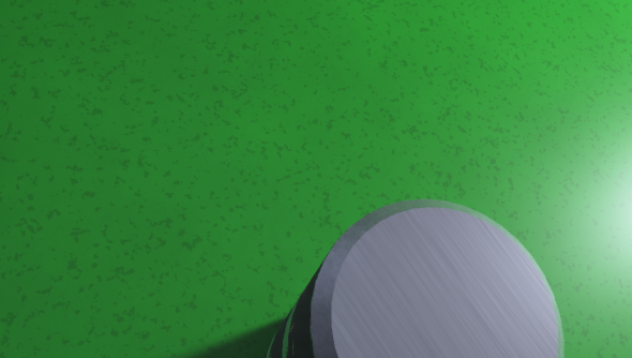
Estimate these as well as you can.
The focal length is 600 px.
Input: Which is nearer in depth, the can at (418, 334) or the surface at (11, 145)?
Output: The can at (418, 334).
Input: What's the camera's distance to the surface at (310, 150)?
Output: Approx. 12 in.
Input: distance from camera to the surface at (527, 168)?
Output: Approx. 12 in.
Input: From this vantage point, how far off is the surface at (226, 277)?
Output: Approx. 10 in.
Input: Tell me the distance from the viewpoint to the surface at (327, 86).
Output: Approx. 12 in.
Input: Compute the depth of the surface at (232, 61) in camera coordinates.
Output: Approx. 12 in.
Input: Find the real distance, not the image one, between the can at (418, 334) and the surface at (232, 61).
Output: Approx. 8 in.
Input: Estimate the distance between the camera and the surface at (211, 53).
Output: Approx. 12 in.
